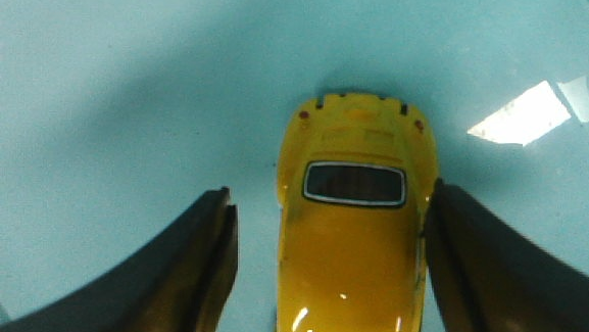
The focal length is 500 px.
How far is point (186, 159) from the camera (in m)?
0.167
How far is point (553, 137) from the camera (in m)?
0.155
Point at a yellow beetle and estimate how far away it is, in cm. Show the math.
Position in the image: (357, 175)
Opposite edges: (280, 230), (421, 237)
Span in pixels = sqrt((421 - 280)^2 + (237 - 230)^2) = 141 px
Real span: about 3.4 cm
Depth = focal length * real span / span in pixels = 500 * 3.4 / 141 = 12.1 cm
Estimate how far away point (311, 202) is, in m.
0.120
